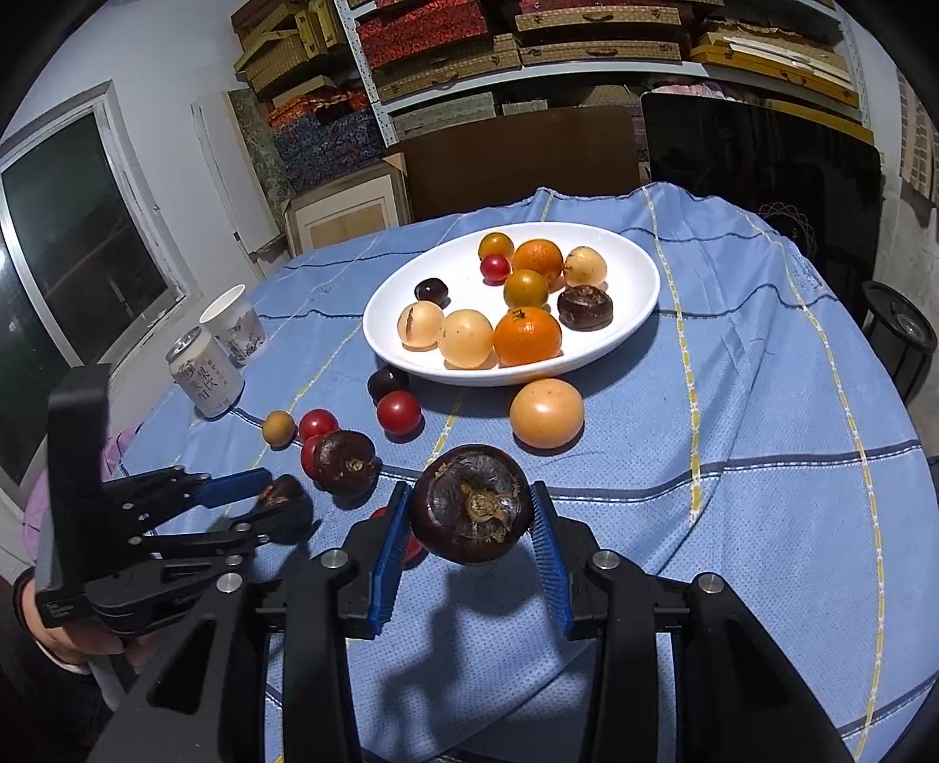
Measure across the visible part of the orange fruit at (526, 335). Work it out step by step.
Real size ≈ 4.5 cm
Opposite edges: (493, 342), (561, 328)
Size in pixels = √((561 − 493)² + (342 − 328)²) = 69 px
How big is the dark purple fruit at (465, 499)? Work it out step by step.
Real size ≈ 3.7 cm
Opposite edges: (430, 464), (512, 546)
Size in pixels = √((512 − 430)² + (546 − 464)²) = 116 px
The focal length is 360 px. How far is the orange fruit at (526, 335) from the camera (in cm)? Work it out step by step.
Depth = focal length × real size ÷ size in pixels = 360 × 4.5 ÷ 69 = 23.5 cm
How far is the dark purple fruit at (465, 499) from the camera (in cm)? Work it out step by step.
Depth = focal length × real size ÷ size in pixels = 360 × 3.7 ÷ 116 = 11.5 cm
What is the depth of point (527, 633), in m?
0.14
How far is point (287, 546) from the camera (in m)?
0.20
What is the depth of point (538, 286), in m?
0.27
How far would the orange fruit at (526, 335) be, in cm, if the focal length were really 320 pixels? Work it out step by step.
Depth = focal length × real size ÷ size in pixels = 320 × 4.5 ÷ 69 = 20.9 cm
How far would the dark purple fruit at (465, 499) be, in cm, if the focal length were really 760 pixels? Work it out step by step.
Depth = focal length × real size ÷ size in pixels = 760 × 3.7 ÷ 116 = 24.2 cm
